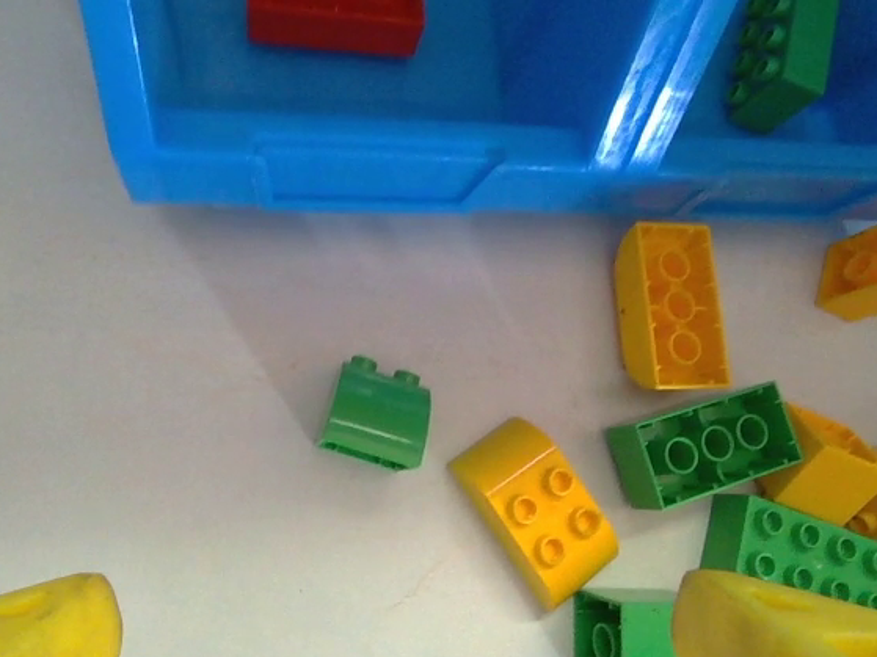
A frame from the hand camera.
(1) Which direction of camera yaw, left or right, would take the green lego seen at [683, 455] farther from the middle of the image?
Solution: left
(2) From the camera's view, would pushing the yellow brick seen at [515, 474] on its right side make it slide toward the green lego seen at [683, 455]?
Solution: no
